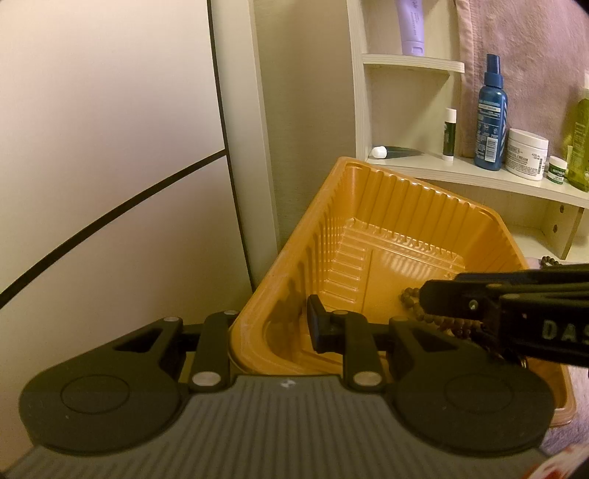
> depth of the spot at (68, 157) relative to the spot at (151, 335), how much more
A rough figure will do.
11 centimeters farther.
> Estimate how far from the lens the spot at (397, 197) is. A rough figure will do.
Estimated at 29 centimeters.
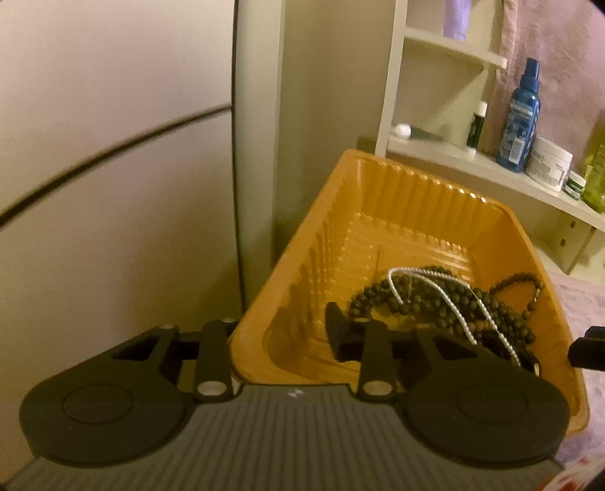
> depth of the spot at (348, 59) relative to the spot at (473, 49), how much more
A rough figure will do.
13 centimeters farther.
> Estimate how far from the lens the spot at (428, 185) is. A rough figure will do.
Estimated at 27 centimeters.
